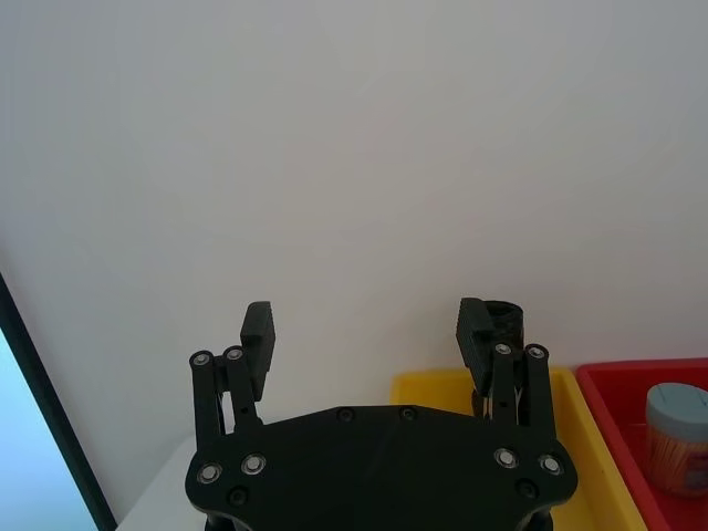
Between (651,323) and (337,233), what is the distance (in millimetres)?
307

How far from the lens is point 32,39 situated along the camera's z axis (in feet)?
1.255

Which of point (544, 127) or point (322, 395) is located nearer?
point (544, 127)

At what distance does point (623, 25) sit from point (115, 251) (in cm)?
49.6

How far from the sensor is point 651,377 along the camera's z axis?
0.412 m

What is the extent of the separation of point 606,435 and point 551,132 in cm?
25.4

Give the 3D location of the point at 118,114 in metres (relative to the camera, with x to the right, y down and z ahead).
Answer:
(-0.216, -0.140, 0.397)

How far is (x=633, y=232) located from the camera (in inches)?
15.05

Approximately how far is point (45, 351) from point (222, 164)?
31.9 cm

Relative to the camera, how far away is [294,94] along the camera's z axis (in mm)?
373

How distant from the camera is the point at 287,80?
14.59 inches

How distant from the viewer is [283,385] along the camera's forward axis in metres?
0.469

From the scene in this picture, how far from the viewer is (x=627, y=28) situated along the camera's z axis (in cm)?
33.0

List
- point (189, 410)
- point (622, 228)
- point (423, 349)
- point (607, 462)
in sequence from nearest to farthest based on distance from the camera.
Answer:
point (607, 462) < point (622, 228) < point (423, 349) < point (189, 410)

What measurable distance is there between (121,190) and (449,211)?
12.46 inches

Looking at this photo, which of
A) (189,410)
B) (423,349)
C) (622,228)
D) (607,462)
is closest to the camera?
(607,462)

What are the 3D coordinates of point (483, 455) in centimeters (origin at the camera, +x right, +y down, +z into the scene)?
(3.2, 4.6, 10.5)

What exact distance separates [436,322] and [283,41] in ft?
0.945

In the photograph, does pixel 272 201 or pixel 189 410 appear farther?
pixel 189 410

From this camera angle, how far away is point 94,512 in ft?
1.802

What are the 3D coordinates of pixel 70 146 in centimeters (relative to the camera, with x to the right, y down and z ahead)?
(-27.1, -11.5, 41.3)

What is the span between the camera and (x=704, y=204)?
1.206 ft

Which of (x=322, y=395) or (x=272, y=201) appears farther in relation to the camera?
(x=322, y=395)
